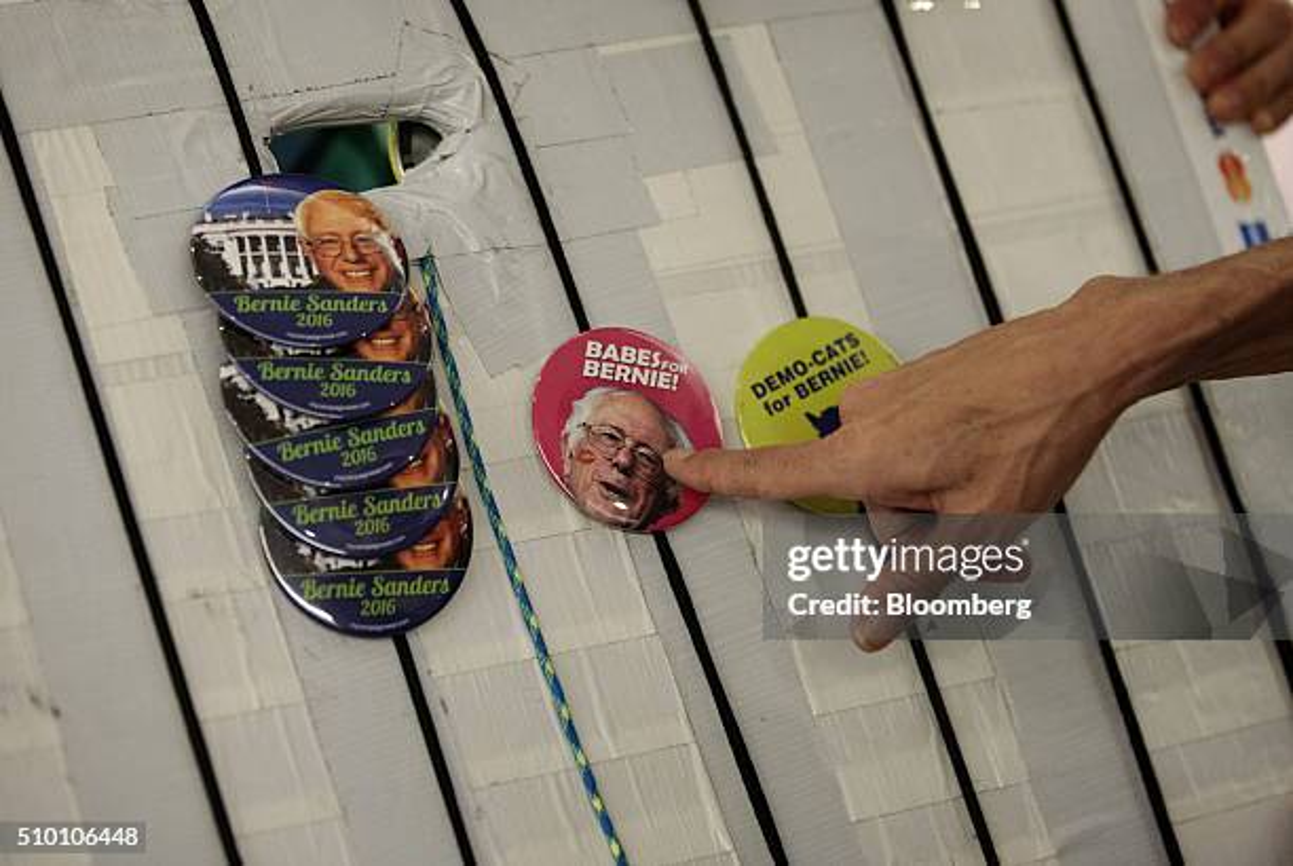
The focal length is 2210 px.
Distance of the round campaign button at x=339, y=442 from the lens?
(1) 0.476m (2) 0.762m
(2)
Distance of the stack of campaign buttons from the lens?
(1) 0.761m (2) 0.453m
(1)
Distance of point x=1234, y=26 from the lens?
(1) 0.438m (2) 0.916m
(2)
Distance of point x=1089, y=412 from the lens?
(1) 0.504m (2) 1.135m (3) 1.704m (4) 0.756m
(4)
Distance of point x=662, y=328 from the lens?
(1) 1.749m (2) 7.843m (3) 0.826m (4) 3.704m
(3)
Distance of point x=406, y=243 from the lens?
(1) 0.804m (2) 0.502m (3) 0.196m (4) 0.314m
(1)
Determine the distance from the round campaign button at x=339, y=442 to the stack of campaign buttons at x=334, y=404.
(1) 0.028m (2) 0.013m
(2)
